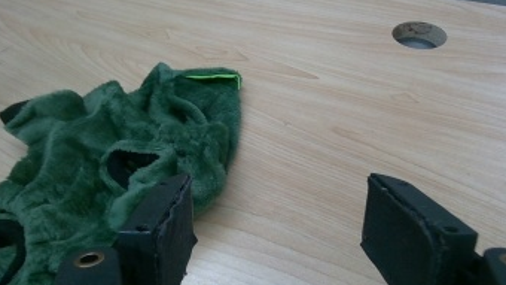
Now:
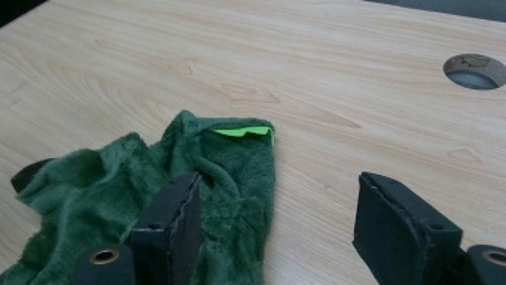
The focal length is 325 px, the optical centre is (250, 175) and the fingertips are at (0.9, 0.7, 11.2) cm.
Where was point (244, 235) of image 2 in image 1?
[210, 146]
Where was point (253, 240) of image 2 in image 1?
[217, 149]
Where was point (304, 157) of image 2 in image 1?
[267, 101]
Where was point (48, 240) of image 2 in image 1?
[34, 164]
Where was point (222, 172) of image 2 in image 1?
[193, 106]
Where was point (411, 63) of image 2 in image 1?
[365, 29]
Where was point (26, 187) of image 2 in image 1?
[13, 118]
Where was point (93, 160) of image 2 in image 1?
[75, 99]
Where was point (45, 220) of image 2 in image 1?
[31, 149]
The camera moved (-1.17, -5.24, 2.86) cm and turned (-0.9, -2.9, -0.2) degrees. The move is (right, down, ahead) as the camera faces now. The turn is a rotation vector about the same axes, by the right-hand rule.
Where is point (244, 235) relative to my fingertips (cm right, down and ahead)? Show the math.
Same point in image 1: (210, 146)
Lens distortion: small
Without the rotation = (210, 146) rotated by (0.9, 2.9, 0.2) degrees = (227, 141)
Parallax in y = 141 - 235 = -94 px
Pixels from centre = 141 - 175 = -34 px
Depth = (focal length * move down - pixels from centre * move ahead) / parallax = (325 * (-5.24) - (-34) * 2.86) / (-94) = (-1703 - (-97.24)) / (-94) = -1605.76 / (-94) = 17.1 cm
Right of the camera = (x - centre x) * depth / focal length = (244 - 250) * 17.1 / 325 = -0.3 cm
Down from the camera = (y - centre y) * depth / focal length = (235 - 175) * 17.1 / 325 = 3.2 cm
From the fingertips = (right, down, depth) - fingertips = (-0.3, 3.2, 17.1) - (0.9, 0.7, 11.2) = (-1.2, 2.5, 5.9) cm
Between the fingers? no
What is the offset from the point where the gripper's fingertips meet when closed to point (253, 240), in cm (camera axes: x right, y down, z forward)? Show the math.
Same point in image 1: (217, 149)
Lens distortion: small
Without the rotation = (217, 149) rotated by (0.9, 2.9, 0.2) degrees = (234, 144)
Parallax in y = 144 - 240 = -96 px
Pixels from centre = 144 - 175 = -31 px
Depth = (focal length * move down - pixels from centre * move ahead) / parallax = (325 * (-5.24) - (-31) * 2.86) / (-96) = (-1703 - (-88.66)) / (-96) = -1614.34 / (-96) = 16.8 cm
Right of the camera = (x - centre x) * depth / focal length = (253 - 250) * 16.8 / 325 = 0.2 cm
Down from the camera = (y - centre y) * depth / focal length = (240 - 175) * 16.8 / 325 = 3.4 cm
From the fingertips = (right, down, depth) - fingertips = (0.2, 3.4, 16.8) - (0.9, 0.7, 11.2) = (-0.7, 2.7, 5.6) cm
Between the fingers? no
